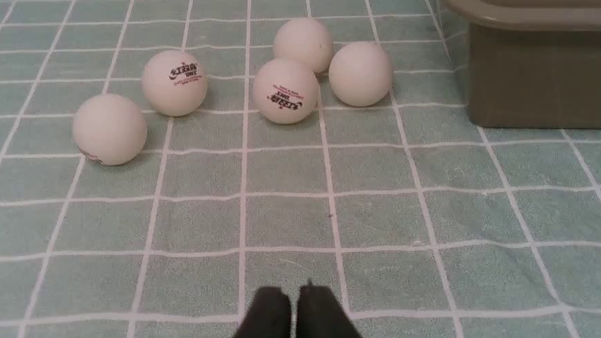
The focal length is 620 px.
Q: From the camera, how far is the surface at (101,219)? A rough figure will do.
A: 31 cm
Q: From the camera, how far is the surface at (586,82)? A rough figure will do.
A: 34 cm
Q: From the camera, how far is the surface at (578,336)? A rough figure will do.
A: 27 cm
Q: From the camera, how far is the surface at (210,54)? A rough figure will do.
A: 44 cm
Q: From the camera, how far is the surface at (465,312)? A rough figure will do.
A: 28 cm
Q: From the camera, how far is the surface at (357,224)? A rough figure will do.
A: 32 cm
